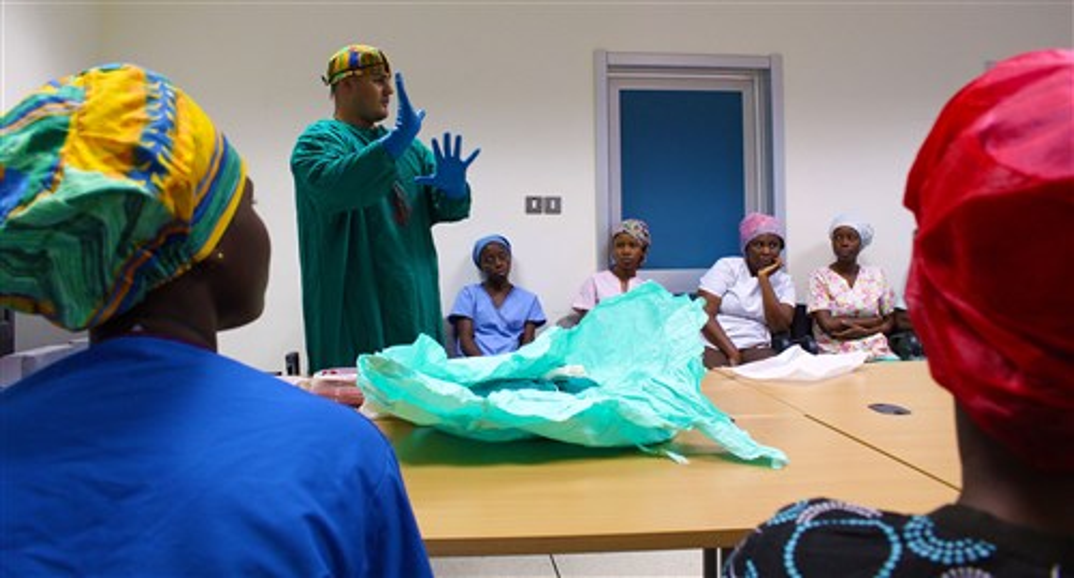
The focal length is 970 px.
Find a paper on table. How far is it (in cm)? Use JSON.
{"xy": [802, 366], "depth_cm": 279.2}
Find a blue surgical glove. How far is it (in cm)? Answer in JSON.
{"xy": [402, 123], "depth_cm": 264.6}
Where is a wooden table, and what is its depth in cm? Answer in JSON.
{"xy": [641, 484], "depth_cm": 180.1}
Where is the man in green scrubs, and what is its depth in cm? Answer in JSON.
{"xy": [372, 213], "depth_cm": 278.3}
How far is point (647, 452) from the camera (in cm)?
195.9
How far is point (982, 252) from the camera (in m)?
1.178
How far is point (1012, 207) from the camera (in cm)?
115.9
